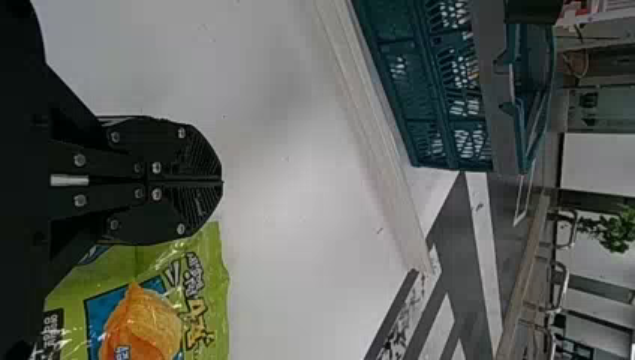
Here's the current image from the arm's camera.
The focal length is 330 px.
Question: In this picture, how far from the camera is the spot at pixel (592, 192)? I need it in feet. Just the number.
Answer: 28.8

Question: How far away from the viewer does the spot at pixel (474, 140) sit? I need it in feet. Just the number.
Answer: 1.4

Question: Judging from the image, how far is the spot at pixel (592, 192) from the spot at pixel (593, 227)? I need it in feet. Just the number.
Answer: 8.3

